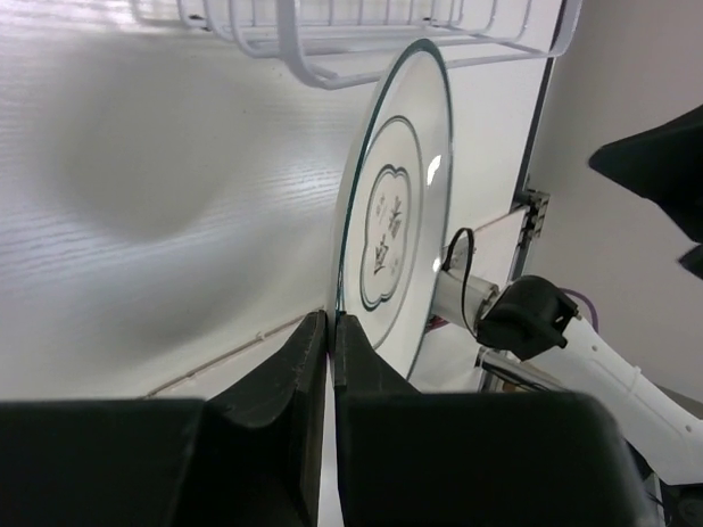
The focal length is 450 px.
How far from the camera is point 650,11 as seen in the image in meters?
0.722

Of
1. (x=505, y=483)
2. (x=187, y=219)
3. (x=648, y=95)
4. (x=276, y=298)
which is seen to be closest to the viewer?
(x=505, y=483)

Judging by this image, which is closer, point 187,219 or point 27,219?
point 27,219

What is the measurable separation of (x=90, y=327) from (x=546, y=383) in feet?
2.442

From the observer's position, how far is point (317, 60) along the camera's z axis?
311 millimetres

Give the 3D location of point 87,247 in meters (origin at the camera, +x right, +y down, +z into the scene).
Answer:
(-0.140, -0.008, 0.234)

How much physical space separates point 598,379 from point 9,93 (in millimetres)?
524

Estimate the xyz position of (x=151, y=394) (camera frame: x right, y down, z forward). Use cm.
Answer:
(-13.4, 8.8, 29.9)

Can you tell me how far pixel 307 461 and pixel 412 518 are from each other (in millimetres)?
63

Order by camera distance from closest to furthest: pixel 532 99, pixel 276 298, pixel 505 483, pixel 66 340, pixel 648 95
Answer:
pixel 505 483 < pixel 66 340 < pixel 276 298 < pixel 532 99 < pixel 648 95

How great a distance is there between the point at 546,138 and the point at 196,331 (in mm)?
806

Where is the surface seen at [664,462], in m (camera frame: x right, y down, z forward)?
(0.325, 0.206, 0.456)

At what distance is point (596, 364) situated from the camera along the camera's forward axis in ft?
1.513

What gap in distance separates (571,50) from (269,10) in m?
0.741

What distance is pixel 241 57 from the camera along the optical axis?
266 millimetres

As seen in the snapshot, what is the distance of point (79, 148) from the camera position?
0.705 feet

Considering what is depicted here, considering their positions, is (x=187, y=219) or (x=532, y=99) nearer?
(x=187, y=219)

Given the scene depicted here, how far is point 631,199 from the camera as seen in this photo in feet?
2.665

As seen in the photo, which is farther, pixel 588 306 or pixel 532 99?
pixel 588 306

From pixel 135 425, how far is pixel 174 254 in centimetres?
26.1

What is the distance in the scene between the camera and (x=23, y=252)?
212mm

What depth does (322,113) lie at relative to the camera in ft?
1.092

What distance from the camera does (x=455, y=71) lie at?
0.459 metres
